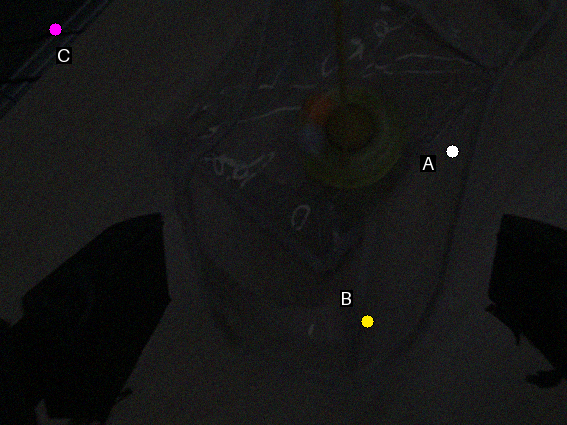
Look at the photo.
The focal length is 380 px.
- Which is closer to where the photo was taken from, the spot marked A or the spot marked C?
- The spot marked A
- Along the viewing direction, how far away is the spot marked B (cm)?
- 32.9 cm
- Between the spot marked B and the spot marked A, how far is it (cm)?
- 16.9 cm
